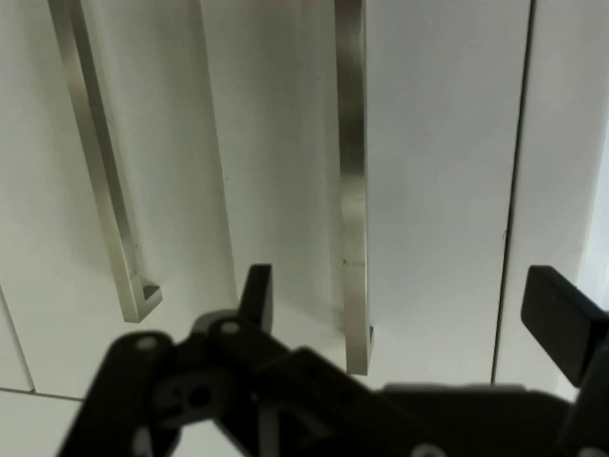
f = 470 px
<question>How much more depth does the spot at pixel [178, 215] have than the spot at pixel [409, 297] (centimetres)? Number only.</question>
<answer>5</answer>
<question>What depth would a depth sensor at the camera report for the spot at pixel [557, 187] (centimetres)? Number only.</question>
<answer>23</answer>
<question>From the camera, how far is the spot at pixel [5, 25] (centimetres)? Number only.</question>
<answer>30</answer>
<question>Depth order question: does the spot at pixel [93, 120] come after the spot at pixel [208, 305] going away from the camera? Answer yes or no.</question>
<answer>no</answer>
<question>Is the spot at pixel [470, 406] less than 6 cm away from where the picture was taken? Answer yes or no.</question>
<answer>no</answer>
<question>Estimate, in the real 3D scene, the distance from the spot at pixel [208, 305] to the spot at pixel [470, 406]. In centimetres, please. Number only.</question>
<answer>28</answer>
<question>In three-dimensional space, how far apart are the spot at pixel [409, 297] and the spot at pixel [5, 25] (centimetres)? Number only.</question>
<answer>31</answer>
